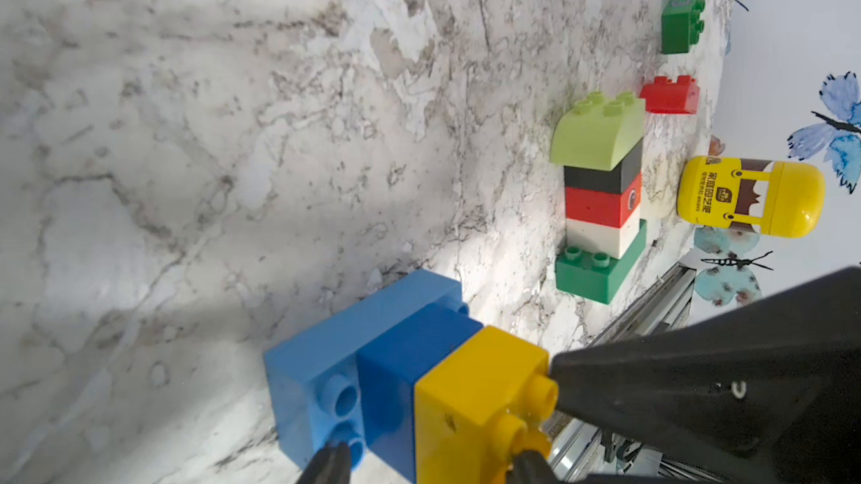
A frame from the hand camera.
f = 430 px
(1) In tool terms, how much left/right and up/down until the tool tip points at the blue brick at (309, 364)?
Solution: The horizontal and vertical correction to target the blue brick at (309, 364) is 0.029 metres to the left and 0.008 metres up.
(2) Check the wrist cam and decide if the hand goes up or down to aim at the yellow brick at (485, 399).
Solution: In my own camera frame, to point at the yellow brick at (485, 399) I have to go up.
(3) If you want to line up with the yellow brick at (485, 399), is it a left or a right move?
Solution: Compared with the jaws, the yellow brick at (485, 399) is off to the right.
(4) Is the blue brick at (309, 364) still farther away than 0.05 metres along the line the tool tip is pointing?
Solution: No.
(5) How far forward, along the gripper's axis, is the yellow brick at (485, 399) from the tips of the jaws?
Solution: The along-axis distance from the fingertips to the yellow brick at (485, 399) works out to 0.006 metres.
